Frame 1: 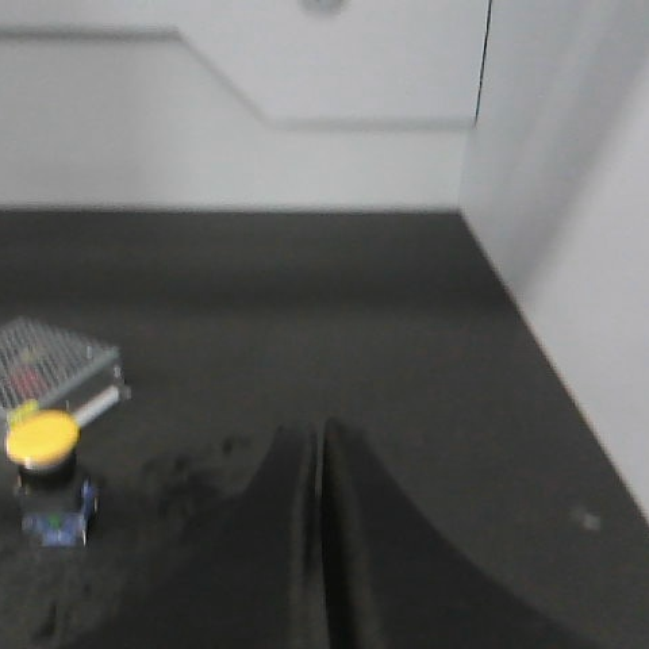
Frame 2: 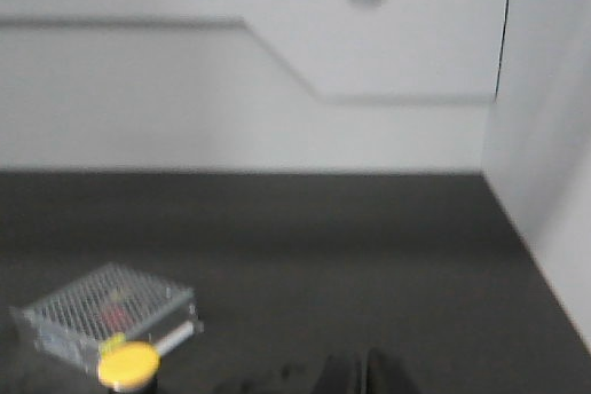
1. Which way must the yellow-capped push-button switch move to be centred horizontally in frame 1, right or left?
right
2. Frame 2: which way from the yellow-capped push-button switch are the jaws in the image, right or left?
right
